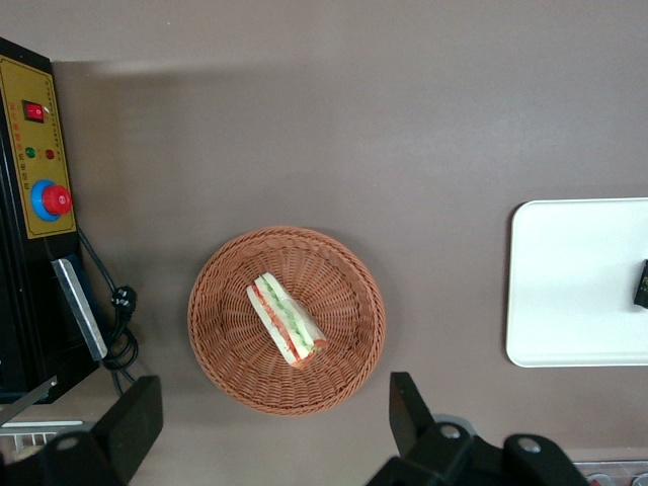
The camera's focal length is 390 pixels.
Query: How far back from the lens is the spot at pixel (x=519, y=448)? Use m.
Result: 0.098 m
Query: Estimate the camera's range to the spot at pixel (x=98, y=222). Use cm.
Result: 62.6 cm
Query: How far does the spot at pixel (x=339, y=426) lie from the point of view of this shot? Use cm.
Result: 66.9 cm
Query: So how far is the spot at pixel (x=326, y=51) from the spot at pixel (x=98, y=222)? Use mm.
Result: 444 mm
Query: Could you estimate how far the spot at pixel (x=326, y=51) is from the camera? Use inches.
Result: 22.5 in
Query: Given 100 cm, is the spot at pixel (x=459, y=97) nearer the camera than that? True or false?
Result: true
